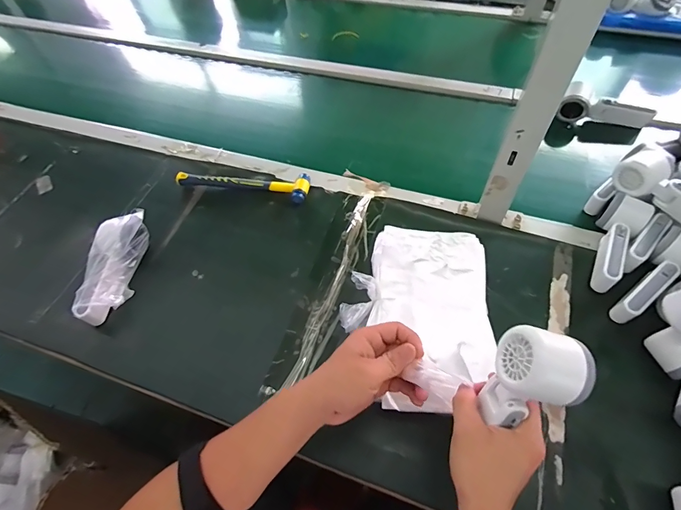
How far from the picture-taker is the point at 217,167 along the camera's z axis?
2.361 feet

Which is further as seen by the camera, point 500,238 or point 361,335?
point 500,238

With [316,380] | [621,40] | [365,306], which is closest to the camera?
[316,380]

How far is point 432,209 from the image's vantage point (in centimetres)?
60.9

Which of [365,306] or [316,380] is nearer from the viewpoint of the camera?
[316,380]

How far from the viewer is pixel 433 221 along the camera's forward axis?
58.9cm

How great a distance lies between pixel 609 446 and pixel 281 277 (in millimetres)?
469

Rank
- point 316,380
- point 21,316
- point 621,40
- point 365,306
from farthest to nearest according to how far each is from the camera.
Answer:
point 621,40, point 21,316, point 365,306, point 316,380

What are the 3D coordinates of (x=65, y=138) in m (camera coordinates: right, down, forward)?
(-0.596, -0.252, 0.804)

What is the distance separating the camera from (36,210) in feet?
2.247

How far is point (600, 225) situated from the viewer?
0.574m

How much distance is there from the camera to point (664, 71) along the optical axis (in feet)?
4.232

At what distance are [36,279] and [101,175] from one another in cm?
23.0

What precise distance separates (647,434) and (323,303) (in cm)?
42.4

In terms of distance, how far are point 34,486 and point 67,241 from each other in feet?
1.371

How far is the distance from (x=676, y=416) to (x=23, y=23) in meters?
1.894

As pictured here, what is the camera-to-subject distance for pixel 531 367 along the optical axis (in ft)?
0.959

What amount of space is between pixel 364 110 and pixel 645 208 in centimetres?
63.0

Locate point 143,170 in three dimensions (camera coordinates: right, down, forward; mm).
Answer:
(-383, -166, 723)

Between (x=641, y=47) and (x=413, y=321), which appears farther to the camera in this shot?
(x=641, y=47)

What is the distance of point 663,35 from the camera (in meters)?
0.872

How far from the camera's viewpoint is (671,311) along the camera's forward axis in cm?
43.7

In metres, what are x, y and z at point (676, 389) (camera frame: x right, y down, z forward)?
(0.405, 0.162, 0.448)
